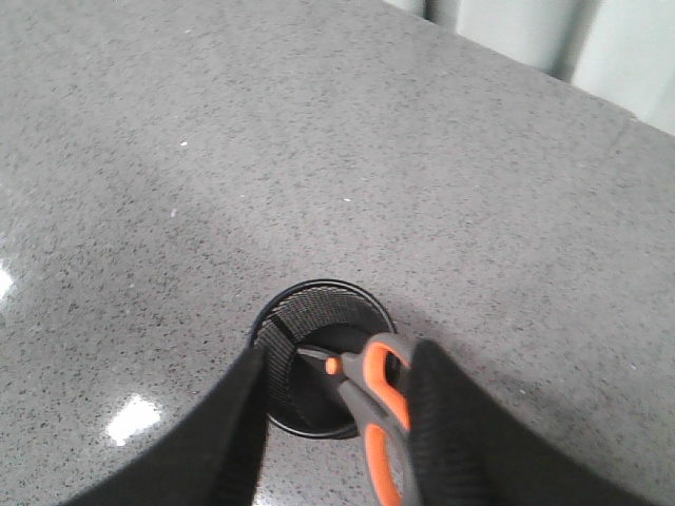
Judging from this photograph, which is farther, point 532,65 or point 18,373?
point 532,65

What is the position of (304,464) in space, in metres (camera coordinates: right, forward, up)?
(-0.025, 0.355, -0.152)

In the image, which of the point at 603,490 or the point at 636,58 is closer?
the point at 603,490

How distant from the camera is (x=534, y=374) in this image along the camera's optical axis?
363mm

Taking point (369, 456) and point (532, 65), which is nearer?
point (369, 456)

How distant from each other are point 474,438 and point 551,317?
1.087ft

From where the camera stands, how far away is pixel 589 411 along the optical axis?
13.78 inches

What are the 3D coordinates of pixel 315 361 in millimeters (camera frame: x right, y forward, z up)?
(-18, 372, -86)

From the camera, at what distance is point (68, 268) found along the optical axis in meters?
0.44

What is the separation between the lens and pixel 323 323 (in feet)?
1.25

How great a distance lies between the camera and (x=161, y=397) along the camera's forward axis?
38.4 centimetres

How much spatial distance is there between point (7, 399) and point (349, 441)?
26.3 centimetres

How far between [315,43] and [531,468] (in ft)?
1.61

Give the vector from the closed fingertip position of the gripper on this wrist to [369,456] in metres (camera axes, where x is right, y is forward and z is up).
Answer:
(0.013, 0.127, -0.069)

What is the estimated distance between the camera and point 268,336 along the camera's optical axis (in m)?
0.32

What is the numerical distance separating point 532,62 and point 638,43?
9.8 centimetres

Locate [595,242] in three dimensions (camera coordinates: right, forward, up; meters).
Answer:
(0.193, 0.395, -0.001)

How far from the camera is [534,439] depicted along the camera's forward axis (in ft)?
0.25

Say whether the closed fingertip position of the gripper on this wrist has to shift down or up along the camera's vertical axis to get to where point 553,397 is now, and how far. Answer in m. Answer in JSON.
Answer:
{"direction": "down", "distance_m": 0.075}

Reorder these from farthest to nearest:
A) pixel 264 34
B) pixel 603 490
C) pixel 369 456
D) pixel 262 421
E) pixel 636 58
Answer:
pixel 264 34 > pixel 636 58 > pixel 369 456 > pixel 262 421 > pixel 603 490

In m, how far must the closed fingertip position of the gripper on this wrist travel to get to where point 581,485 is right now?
0.06

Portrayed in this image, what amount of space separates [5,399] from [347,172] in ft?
1.05

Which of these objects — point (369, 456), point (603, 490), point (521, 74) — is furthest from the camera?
point (521, 74)

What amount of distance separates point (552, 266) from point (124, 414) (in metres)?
0.34

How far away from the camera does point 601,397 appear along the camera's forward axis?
0.35m

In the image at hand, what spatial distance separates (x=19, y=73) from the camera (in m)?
0.53

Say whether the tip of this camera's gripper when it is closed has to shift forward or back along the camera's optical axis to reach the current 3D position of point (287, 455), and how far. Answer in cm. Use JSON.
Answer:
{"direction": "forward", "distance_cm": 24.1}
